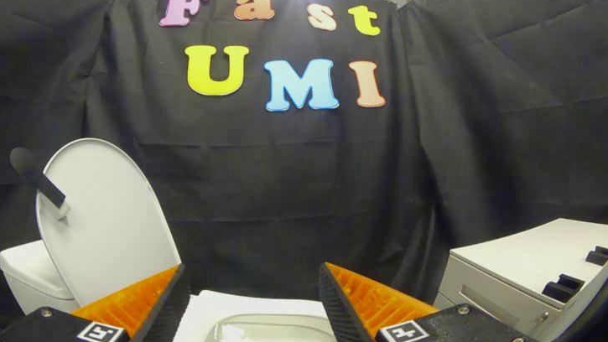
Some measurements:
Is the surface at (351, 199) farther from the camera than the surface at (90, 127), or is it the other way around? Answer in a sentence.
Comparing how far the surface at (351, 199) and the surface at (90, 127) are from the camera, the farther is the surface at (351, 199).
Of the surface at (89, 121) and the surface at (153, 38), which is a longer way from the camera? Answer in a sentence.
Of the surface at (89, 121) and the surface at (153, 38), the one with the larger depth is the surface at (153, 38).
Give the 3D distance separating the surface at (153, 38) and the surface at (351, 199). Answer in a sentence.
The straight-line distance between the surface at (153, 38) and the surface at (351, 199) is 52.3 inches.
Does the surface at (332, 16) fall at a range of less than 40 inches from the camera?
no
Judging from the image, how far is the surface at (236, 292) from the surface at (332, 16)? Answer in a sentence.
The surface at (332, 16) lies at a distance from the surface at (236, 292) of about 68.5 inches.
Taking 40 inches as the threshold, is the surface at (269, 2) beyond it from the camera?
yes
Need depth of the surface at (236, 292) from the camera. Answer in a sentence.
From the lens, the surface at (236, 292) is about 42.6 inches away.
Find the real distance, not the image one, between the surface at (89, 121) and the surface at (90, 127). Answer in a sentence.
The surface at (89, 121) and the surface at (90, 127) are 1.6 inches apart.
